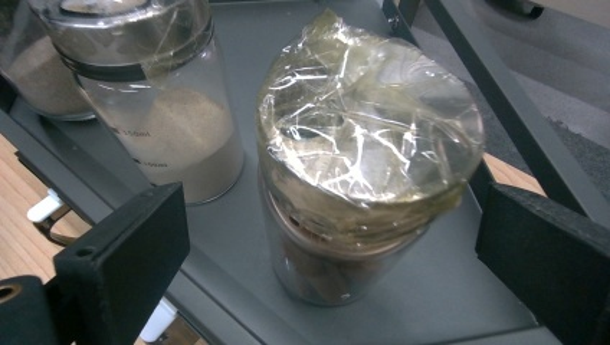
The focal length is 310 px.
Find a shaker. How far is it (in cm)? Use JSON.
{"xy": [138, 48], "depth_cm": 9.8}
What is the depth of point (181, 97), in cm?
11.7
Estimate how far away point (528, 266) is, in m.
0.073
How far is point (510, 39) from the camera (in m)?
1.500
